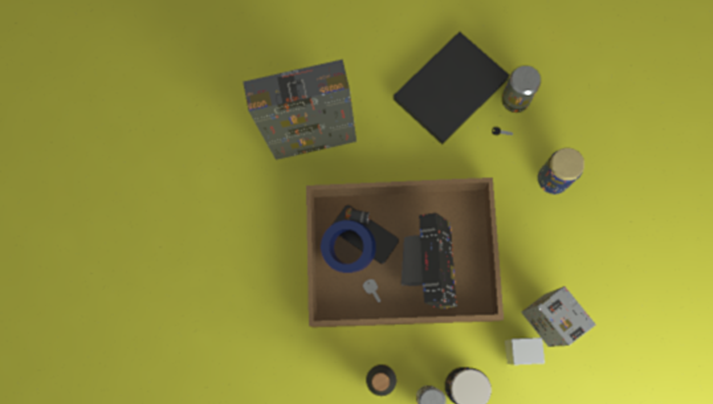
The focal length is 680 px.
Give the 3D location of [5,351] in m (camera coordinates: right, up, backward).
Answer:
(-0.774, -0.331, -1.499)

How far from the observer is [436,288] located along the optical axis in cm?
134.2

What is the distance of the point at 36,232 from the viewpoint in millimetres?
1557

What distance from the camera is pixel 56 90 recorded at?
1633 mm

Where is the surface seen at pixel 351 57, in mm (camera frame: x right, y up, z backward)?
(-10, 340, -1619)

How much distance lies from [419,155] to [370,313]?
37.3cm

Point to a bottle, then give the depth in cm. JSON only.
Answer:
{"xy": [381, 380], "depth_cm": 122.8}

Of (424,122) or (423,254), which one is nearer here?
(423,254)

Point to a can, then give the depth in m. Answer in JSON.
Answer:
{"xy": [431, 400], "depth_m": 1.310}

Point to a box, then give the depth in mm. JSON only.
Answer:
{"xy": [525, 351], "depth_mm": 1371}

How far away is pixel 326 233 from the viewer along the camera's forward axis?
57.79 inches

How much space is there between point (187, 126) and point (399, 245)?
56.7 centimetres

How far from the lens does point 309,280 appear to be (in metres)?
1.43

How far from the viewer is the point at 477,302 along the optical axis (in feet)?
4.84

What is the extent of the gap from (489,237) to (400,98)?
0.37 meters

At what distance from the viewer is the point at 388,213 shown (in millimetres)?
1528

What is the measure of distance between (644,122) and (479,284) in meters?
0.53

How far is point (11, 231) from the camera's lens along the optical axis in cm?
156.0

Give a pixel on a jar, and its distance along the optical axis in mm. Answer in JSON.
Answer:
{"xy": [468, 388], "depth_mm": 1311}

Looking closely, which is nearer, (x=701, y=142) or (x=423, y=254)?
(x=423, y=254)
